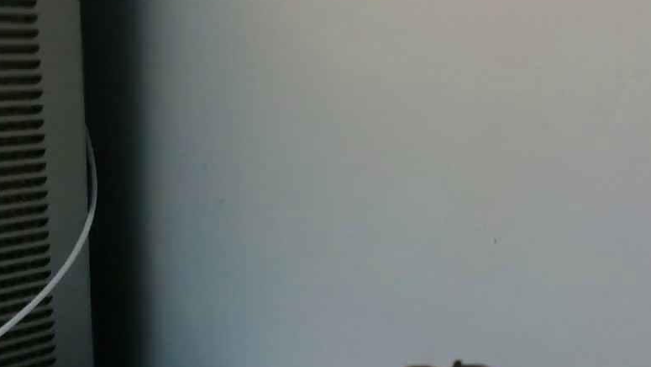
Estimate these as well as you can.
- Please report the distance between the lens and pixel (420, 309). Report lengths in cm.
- Looks like 67.0 centimeters.
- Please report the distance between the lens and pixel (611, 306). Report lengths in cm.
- Looks like 50.9 centimeters.
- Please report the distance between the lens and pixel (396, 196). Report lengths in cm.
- Looks like 68.1 centimeters.
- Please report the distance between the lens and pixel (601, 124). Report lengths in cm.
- Looks like 50.2 centimeters.
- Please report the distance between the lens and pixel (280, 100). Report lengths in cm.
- Looks like 81.1 centimeters.
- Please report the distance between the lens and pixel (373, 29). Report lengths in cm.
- Looks like 67.9 centimeters.
